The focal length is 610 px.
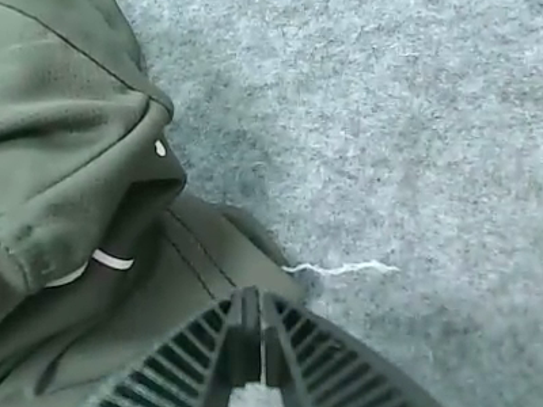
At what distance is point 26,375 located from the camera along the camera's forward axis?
169 millimetres

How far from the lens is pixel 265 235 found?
187 mm

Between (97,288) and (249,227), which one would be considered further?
(249,227)

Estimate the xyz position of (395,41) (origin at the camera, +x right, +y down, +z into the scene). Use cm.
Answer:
(4.3, -5.7, 21.2)

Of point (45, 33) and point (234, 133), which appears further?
point (234, 133)

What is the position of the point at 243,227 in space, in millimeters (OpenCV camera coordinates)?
(-8, 7, 184)

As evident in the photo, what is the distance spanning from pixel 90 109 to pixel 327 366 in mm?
79

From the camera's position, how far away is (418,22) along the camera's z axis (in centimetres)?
21.4

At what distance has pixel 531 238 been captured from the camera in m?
0.174

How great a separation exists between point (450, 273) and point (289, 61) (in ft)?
0.310

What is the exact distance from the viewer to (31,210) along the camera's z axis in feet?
0.400

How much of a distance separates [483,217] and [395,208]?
26mm

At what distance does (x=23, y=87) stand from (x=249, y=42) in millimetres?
105

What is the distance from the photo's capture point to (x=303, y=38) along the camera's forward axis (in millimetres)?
222

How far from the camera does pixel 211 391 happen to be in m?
0.102

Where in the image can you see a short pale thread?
[340,270]

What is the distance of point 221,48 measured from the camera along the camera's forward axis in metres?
0.228

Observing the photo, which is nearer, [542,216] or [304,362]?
[304,362]
